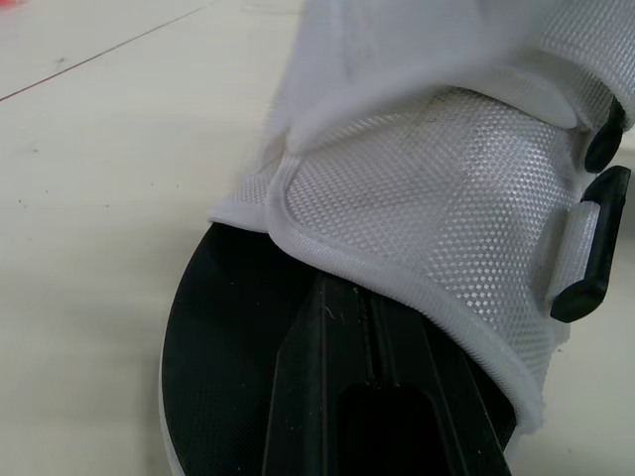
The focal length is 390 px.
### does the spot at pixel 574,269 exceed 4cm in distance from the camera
yep

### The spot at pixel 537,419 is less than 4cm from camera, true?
nope

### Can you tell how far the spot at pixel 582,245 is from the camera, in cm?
Somewhere near 8.2cm.

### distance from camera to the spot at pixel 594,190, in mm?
The spot at pixel 594,190 sits about 89mm away.

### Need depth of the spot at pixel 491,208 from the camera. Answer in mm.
Close to 78mm.

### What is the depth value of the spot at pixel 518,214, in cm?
8.1cm, roughly.

